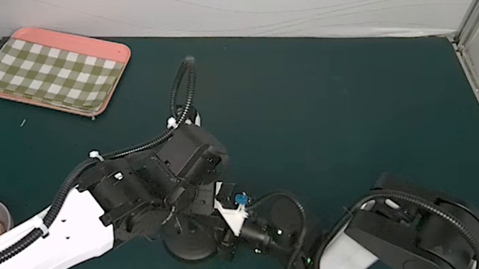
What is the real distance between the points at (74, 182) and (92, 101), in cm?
59.3
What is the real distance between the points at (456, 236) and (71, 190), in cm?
40.7
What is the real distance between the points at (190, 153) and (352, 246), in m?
0.215
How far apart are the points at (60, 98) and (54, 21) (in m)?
0.226
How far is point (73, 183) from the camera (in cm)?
52.0
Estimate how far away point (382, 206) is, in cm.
60.2
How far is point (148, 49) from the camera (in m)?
1.219
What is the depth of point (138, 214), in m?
0.515
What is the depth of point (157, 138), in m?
0.589
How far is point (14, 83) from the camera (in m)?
1.137
